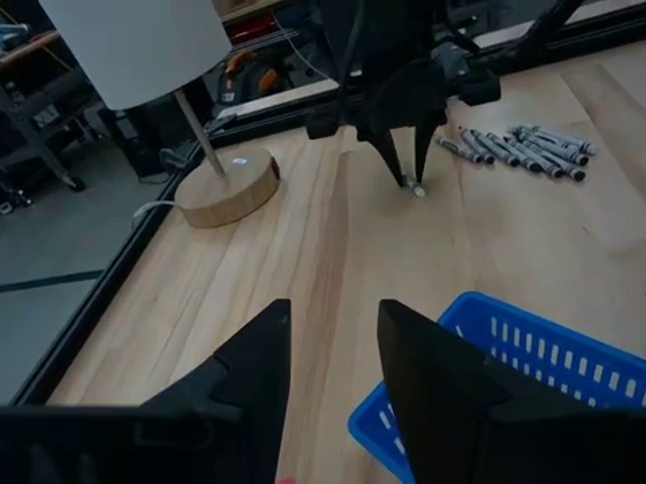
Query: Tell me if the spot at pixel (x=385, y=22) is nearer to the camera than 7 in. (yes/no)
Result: No
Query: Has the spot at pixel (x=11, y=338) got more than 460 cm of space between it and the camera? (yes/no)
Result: No
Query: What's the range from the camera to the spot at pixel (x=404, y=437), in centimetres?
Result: About 9.0 cm from the camera.
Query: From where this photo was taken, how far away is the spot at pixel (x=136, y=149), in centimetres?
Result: It's 294.5 cm away.
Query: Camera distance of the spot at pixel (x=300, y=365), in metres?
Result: Around 0.335 m.
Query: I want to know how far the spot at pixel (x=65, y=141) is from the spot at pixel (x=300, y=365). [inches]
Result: Straight line: 164.6 in.
